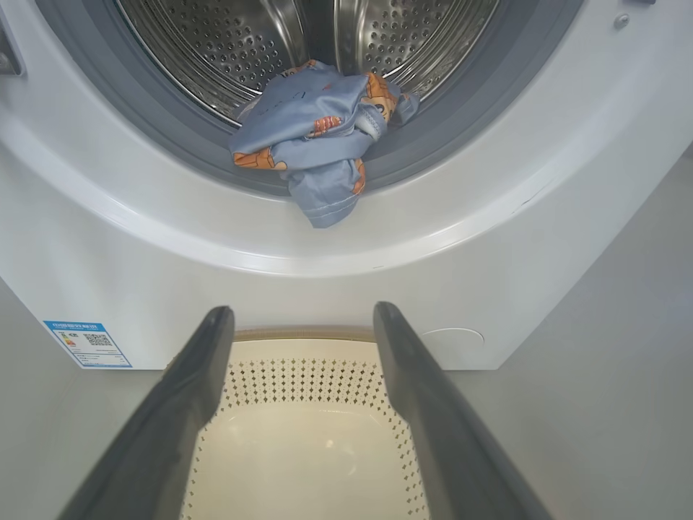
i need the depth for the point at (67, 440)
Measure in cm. Somewhere near 41.7 cm.
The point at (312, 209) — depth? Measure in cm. I'd estimate 26.5 cm.
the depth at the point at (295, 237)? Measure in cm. Somewhere near 32.7 cm.
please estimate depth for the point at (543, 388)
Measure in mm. Its depth is about 537 mm.
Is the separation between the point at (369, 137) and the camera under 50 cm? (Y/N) Y
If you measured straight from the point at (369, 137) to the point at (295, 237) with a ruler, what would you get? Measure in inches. About 4.6 in apart.
